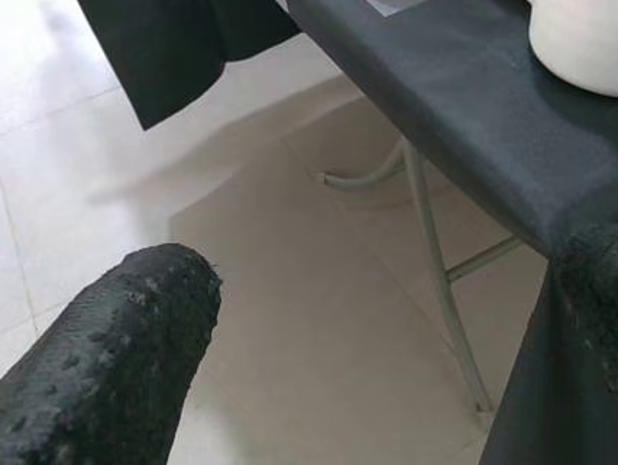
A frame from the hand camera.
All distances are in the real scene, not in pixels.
A straight line from the spot at pixel [103, 367] to the spot at pixel [51, 252] would be 113.2 cm long.
The camera sees the spot at pixel [542, 100] at a depth of 22.3 cm.
The spot at pixel [103, 367] lies at roughly 6.7 cm from the camera.
Weighing the spot at pixel [421, 215] against the spot at pixel [5, 231] for camera distance, the nearer is the spot at pixel [421, 215].
The camera is separated from the spot at pixel [413, 426] by 84.7 cm.
The spot at pixel [51, 252] has a depth from the camera of 110.8 cm.
